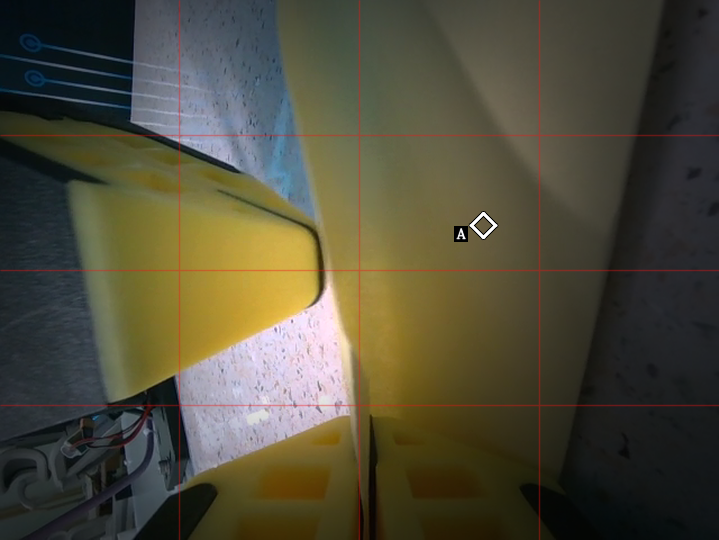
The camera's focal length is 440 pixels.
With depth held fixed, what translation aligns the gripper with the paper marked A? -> Right by 1.9 cm and up by 4.7 cm
